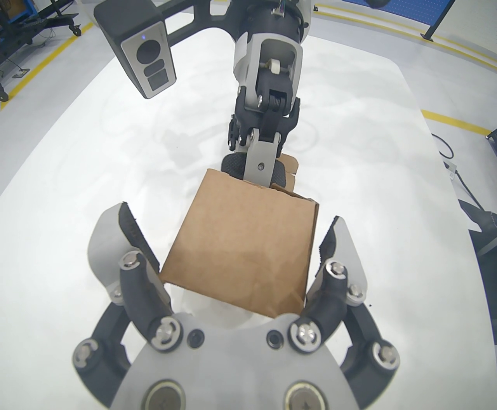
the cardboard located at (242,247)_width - 8 centimetres
